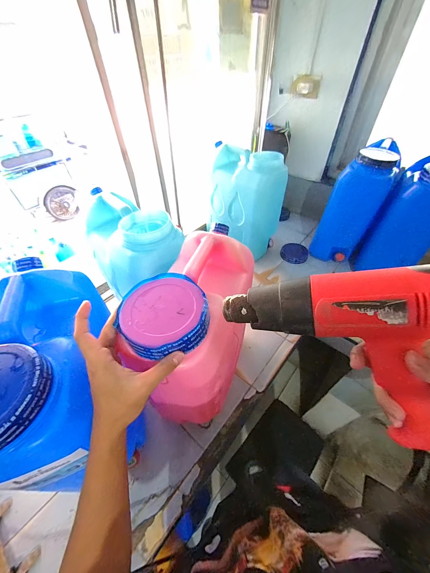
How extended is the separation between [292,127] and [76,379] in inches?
57.85

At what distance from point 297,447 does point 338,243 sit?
4.548 feet

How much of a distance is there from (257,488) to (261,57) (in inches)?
90.15

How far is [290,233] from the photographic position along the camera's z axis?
1.324 meters

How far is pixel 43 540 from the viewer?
1.609ft

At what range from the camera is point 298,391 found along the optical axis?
6.208 ft

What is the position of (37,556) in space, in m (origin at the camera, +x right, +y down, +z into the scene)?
(-0.366, 0.558, 0.474)

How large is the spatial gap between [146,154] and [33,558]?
4.219 feet

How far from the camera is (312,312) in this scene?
9.07 inches

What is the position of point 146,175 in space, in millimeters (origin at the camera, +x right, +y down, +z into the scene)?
(-315, -506, 1050)

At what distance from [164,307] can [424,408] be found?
1.000 ft

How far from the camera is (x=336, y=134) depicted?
114.6cm

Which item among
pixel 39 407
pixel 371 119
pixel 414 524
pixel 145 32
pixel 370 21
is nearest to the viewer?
pixel 39 407

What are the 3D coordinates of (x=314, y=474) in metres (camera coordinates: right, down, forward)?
(0.640, 1.209, 1.475)

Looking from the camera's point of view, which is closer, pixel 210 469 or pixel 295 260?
pixel 210 469

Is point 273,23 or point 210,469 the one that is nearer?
point 210,469

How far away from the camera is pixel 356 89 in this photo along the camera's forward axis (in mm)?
1028

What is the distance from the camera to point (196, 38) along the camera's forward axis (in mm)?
795

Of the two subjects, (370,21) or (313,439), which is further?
(313,439)

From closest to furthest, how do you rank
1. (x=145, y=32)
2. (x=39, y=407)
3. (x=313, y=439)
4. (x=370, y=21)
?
1. (x=39, y=407)
2. (x=145, y=32)
3. (x=370, y=21)
4. (x=313, y=439)

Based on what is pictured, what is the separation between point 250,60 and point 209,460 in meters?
1.553

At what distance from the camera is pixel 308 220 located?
4.761 ft

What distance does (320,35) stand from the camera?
0.959m
